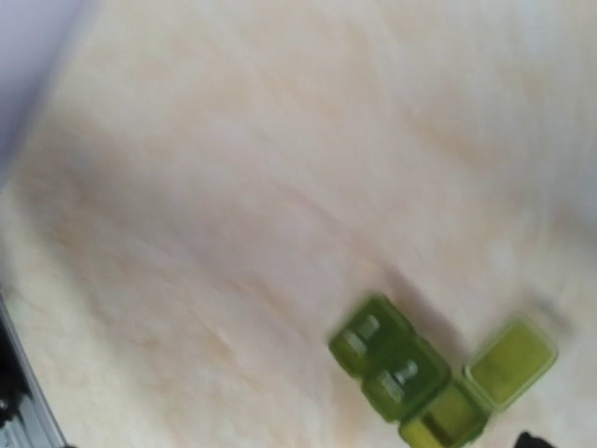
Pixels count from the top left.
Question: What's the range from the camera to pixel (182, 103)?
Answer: 16.1 inches.

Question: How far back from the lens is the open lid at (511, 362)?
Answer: 8.2 inches.

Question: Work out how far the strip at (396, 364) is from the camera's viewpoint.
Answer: It's about 9.2 inches away.

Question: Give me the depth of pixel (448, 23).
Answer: Estimated at 11.2 inches.

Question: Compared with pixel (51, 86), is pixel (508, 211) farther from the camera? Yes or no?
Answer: No.

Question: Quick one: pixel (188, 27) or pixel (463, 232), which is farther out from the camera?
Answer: Pixel (188, 27) sits farther back.

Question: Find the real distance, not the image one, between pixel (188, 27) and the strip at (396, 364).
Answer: Approximately 14.3 inches.

